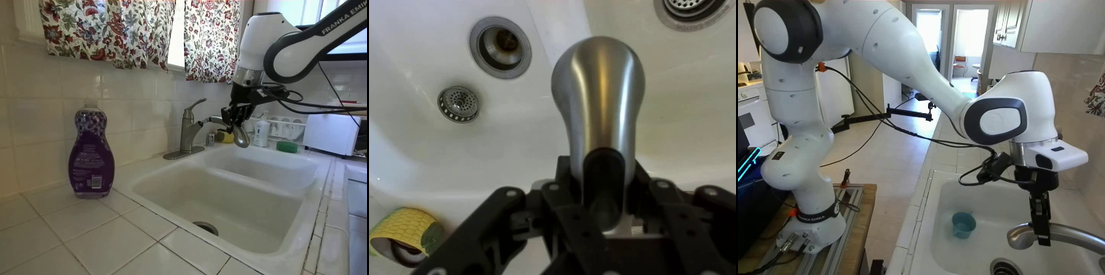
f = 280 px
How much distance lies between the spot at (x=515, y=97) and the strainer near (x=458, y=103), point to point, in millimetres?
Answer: about 121 mm
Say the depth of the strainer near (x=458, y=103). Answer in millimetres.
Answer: about 564 mm
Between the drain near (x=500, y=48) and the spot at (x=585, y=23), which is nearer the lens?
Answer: the spot at (x=585, y=23)
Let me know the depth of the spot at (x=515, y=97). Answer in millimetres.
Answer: about 546 mm
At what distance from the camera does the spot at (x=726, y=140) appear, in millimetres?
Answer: about 365 mm
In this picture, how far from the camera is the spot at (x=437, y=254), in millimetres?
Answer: about 86 mm
